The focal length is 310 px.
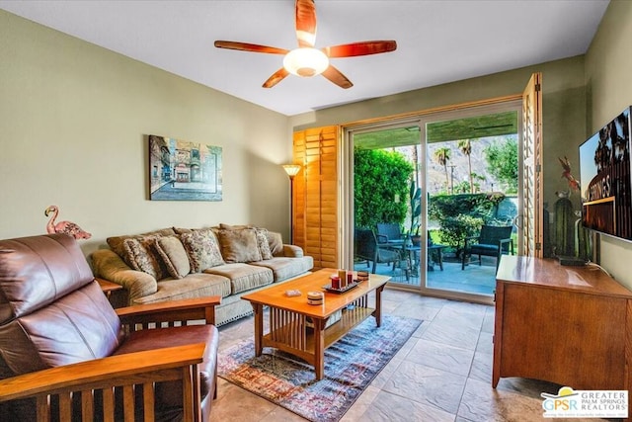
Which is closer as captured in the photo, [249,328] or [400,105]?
[249,328]

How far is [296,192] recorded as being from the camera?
16.0 feet

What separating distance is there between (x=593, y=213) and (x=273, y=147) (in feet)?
12.7

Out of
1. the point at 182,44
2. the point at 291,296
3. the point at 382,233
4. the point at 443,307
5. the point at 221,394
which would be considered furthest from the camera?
the point at 382,233

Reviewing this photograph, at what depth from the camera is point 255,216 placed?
4.51 metres

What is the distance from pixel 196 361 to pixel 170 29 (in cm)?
262

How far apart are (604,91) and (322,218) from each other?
323 centimetres

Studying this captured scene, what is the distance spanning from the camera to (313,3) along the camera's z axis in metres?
2.02

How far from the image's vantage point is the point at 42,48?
2531mm

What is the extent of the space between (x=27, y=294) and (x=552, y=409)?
270 cm

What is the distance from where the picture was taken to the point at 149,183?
3.26 meters

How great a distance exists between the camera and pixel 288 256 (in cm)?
405

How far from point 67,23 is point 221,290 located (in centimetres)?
255

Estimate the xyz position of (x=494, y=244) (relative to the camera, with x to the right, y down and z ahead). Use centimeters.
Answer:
(214, 40, 370)

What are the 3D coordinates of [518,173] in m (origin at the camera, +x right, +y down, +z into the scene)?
(2.26, -0.42, 3.43)

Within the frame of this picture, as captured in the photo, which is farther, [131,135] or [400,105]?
[400,105]

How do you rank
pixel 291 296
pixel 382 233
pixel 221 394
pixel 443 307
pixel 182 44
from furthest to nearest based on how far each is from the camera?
pixel 382 233 > pixel 443 307 > pixel 182 44 > pixel 291 296 > pixel 221 394

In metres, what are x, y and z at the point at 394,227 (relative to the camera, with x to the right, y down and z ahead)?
(1.11, 0.24, 4.34)

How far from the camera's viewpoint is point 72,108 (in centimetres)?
270

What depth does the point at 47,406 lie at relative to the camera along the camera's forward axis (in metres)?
1.07

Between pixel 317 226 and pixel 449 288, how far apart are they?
1960mm

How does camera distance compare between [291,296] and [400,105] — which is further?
[400,105]

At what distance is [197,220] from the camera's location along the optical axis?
12.3 ft
